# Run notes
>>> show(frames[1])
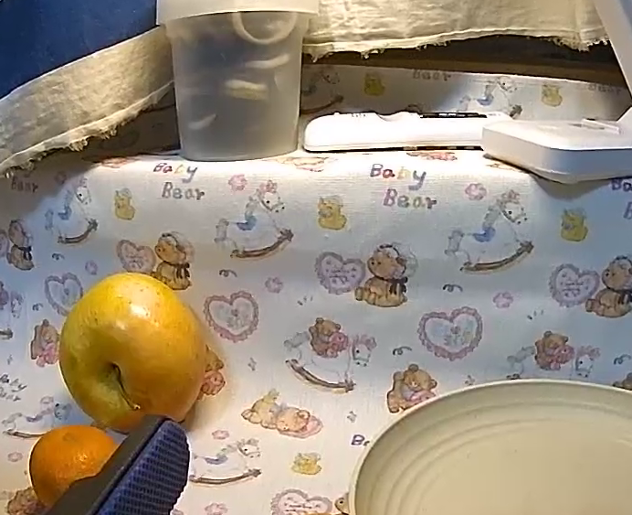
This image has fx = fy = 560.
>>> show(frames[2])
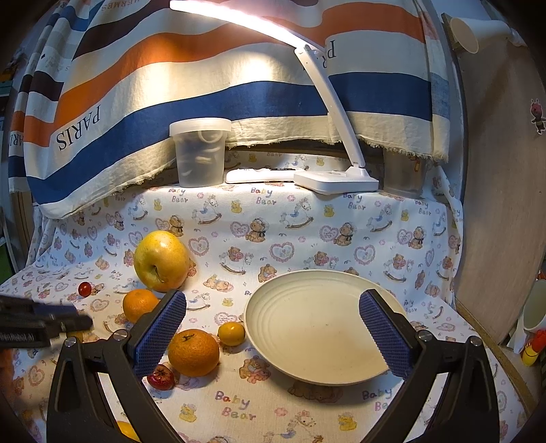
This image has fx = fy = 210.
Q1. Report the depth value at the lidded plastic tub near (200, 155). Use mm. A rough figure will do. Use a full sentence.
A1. From where the picture was taken, the lidded plastic tub near (200, 155) is about 291mm away.

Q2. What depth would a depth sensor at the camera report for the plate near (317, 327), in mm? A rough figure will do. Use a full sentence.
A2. The image puts the plate near (317, 327) at a depth of 223mm.

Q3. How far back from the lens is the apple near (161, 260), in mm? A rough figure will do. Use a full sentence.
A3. The apple near (161, 260) appears at a camera distance of 252mm.

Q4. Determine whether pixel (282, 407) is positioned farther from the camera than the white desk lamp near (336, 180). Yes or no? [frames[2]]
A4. No

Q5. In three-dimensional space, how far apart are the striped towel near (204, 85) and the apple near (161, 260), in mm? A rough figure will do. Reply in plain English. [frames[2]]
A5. Straight-line distance, the striped towel near (204, 85) to the apple near (161, 260): 316mm.

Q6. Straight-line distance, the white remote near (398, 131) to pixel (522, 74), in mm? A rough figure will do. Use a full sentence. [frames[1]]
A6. A string stretched from the white remote near (398, 131) to pixel (522, 74) would measure 118mm.

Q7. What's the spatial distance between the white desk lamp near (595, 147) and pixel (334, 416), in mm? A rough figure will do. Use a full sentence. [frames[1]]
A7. Between the white desk lamp near (595, 147) and pixel (334, 416), the distance is 210mm.

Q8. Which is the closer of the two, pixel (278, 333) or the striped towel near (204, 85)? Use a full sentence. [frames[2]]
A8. Of pixel (278, 333) and the striped towel near (204, 85), nearest the camera position is pixel (278, 333).

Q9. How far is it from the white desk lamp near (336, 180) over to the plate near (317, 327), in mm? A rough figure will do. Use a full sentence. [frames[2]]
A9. In the real scene, the white desk lamp near (336, 180) and the plate near (317, 327) are separated by 192mm, point to point.

